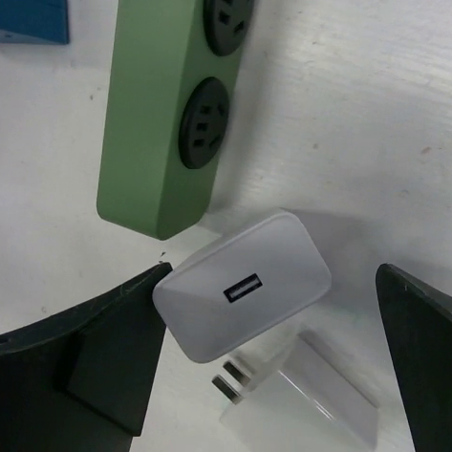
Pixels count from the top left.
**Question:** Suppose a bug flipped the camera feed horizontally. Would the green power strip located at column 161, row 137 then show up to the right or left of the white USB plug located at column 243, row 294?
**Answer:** right

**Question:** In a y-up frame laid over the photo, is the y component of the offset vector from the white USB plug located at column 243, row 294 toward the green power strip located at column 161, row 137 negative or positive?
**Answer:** positive

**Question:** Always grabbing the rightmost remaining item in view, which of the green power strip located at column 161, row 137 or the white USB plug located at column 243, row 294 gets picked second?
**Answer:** the green power strip

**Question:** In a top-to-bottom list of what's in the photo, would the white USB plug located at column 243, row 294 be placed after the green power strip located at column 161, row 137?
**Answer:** yes

